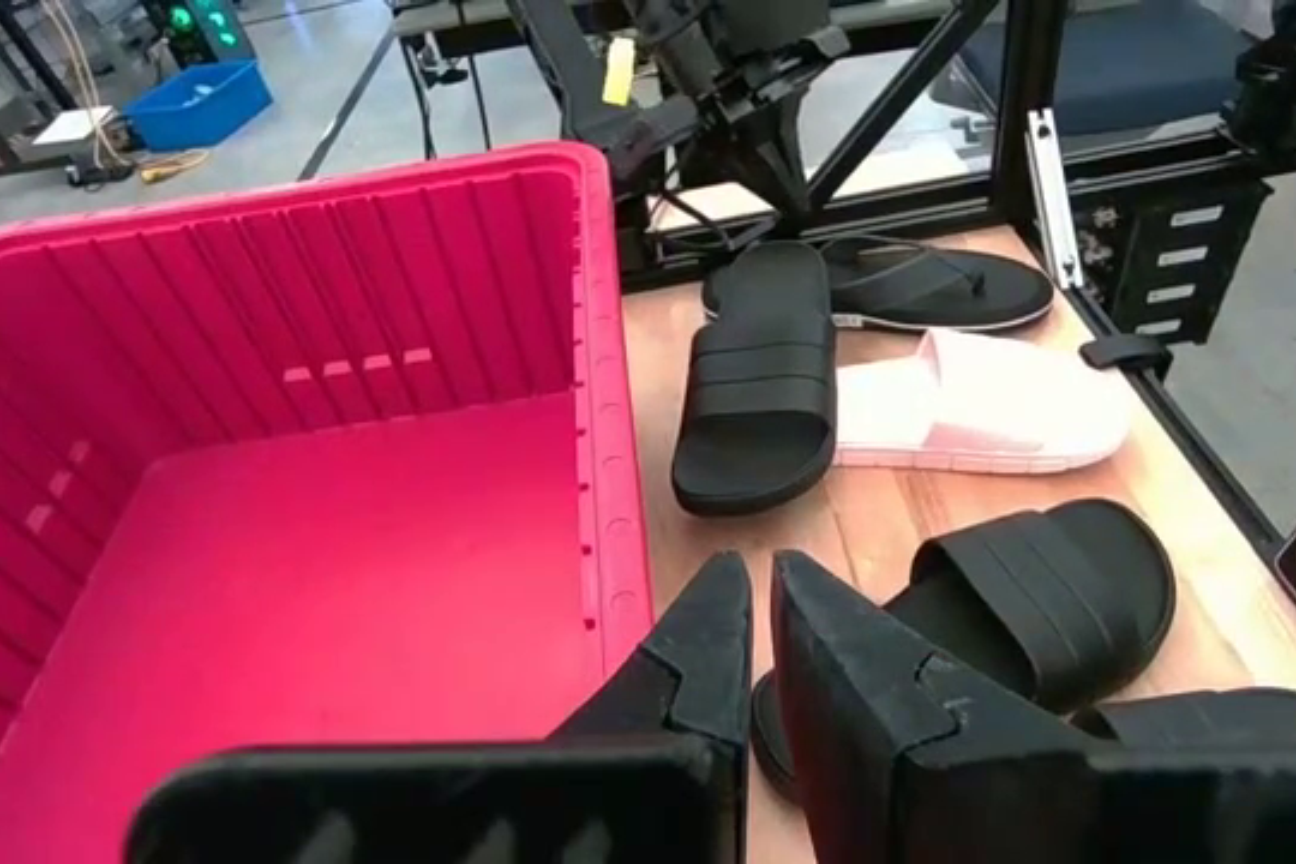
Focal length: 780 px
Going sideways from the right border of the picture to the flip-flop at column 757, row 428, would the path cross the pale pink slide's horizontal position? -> yes
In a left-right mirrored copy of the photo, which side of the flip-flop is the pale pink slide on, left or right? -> left
